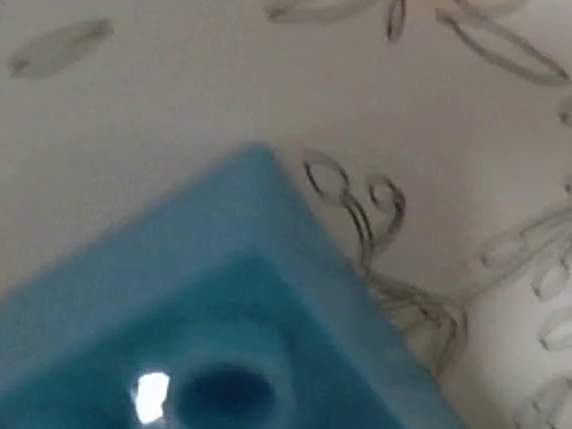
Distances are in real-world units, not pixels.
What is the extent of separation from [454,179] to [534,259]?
13 mm

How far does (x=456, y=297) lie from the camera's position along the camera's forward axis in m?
0.082

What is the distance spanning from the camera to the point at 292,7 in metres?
0.068

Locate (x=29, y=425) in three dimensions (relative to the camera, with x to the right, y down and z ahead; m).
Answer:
(-0.020, 0.017, 0.064)

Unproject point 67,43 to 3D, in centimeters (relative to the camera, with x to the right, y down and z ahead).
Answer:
(-1.8, -1.4, 6.9)

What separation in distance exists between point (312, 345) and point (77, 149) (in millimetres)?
28

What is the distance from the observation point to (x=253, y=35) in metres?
0.069

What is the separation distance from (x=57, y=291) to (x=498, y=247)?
4.3cm

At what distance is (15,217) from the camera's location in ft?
0.251

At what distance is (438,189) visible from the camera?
76 mm

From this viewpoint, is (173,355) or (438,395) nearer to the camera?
(173,355)

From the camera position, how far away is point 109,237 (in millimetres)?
76

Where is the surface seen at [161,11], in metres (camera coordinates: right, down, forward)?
(-0.010, -0.017, 0.068)

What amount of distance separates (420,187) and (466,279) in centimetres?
1.2

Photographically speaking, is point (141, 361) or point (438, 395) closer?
point (141, 361)

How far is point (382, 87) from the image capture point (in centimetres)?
7.1

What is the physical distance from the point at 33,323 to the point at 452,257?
0.132 feet

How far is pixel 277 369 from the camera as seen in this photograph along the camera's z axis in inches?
2.34

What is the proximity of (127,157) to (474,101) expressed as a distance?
3.2cm

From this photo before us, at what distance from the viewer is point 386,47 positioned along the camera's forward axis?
0.069 meters
